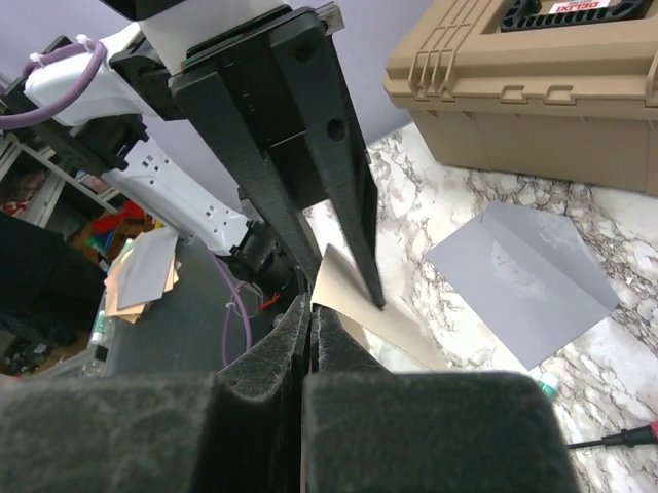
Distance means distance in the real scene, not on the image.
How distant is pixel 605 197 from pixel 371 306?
0.481 metres

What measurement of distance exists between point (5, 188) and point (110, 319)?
193.2 centimetres

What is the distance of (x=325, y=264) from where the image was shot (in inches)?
6.97

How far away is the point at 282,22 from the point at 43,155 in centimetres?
266.8

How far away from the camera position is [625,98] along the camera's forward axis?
0.370 m

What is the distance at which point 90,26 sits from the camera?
0.619 m

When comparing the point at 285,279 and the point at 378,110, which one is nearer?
the point at 285,279

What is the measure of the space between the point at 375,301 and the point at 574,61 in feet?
1.194

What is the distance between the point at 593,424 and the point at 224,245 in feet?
1.619

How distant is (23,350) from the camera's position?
2.248 meters

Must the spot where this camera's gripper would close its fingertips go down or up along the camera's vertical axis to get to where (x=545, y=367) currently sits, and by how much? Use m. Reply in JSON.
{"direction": "down", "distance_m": 0.112}

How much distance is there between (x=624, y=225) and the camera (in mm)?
487

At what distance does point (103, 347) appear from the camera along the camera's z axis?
0.881 metres

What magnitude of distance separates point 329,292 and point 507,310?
412 millimetres

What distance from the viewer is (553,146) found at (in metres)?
0.501

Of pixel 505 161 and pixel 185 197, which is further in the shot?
pixel 505 161

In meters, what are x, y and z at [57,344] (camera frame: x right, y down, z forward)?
(-1.335, 0.462, 1.933)

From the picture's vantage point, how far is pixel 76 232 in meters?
2.601

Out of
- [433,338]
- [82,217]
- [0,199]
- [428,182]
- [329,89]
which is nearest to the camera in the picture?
[329,89]

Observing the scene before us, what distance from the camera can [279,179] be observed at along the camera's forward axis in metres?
0.180

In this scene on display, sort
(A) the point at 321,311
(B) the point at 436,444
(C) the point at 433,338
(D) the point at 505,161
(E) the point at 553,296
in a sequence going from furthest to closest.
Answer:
(D) the point at 505,161 → (C) the point at 433,338 → (E) the point at 553,296 → (A) the point at 321,311 → (B) the point at 436,444

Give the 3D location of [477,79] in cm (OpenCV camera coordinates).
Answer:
(17.3, -20.2, 47.6)

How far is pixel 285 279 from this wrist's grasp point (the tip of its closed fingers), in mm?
552

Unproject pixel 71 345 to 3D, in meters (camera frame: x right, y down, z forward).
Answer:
(-1.285, 0.475, 1.964)

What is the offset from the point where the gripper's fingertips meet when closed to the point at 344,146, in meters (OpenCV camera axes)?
(0.011, -0.063, 0.022)

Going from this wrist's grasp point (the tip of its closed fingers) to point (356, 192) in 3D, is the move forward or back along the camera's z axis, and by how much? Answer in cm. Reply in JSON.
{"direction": "forward", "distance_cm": 3.4}

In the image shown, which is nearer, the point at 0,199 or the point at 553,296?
the point at 553,296
